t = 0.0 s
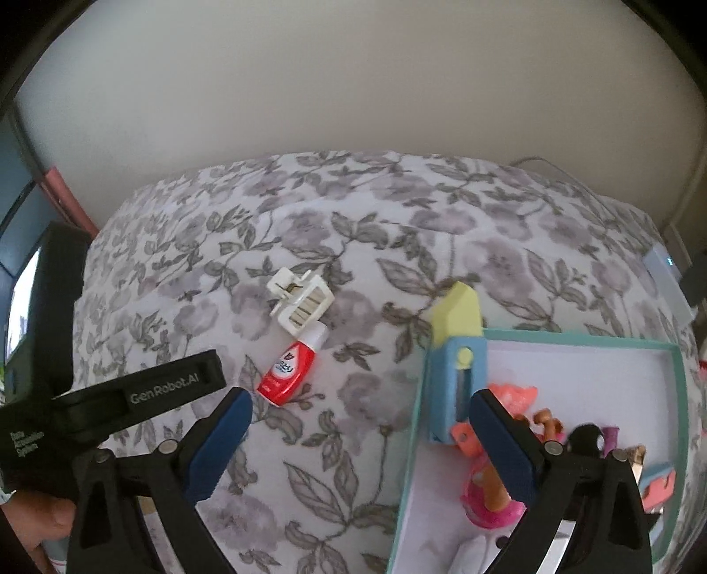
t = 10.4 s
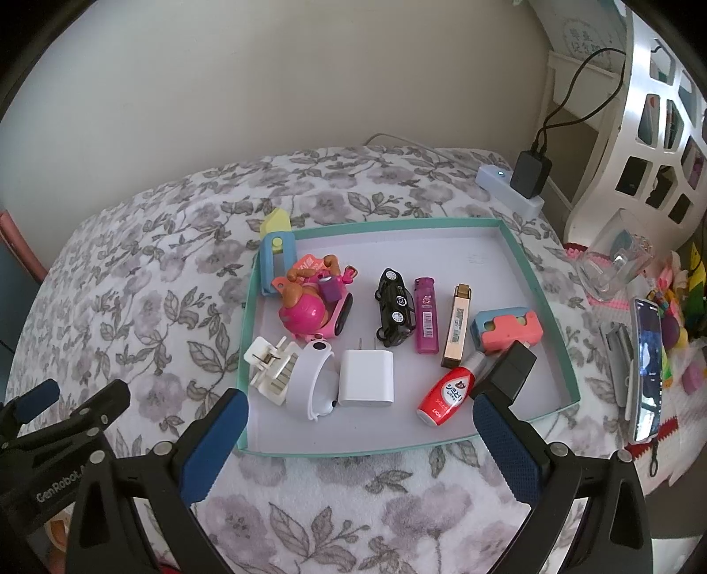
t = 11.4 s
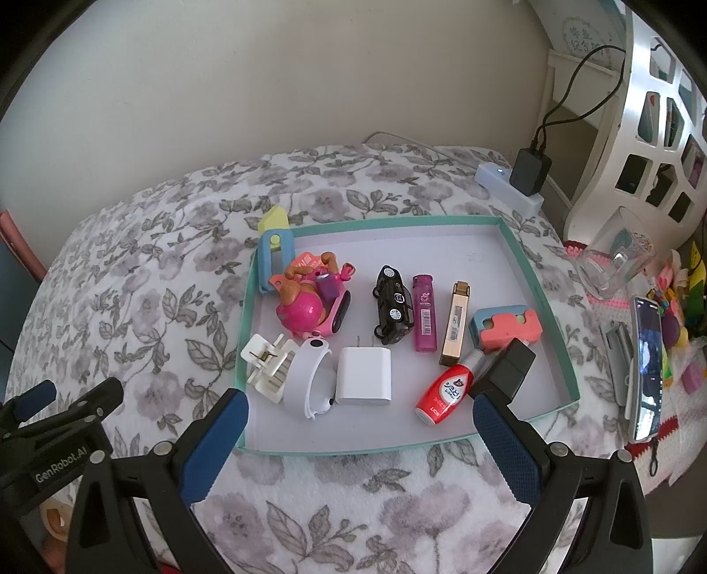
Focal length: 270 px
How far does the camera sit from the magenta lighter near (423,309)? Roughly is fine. Around 25 centimetres.
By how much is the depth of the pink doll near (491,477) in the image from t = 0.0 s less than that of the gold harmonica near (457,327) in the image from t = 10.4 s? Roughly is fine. 11 centimetres.
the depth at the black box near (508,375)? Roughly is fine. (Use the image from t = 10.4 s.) Around 18 centimetres.
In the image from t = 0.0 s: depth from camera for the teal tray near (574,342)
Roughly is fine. Around 17 centimetres.
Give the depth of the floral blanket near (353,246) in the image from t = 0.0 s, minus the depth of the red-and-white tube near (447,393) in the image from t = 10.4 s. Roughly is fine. 7 centimetres.
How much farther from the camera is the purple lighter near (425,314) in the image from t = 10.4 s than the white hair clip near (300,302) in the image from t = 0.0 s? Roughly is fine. 4 centimetres.
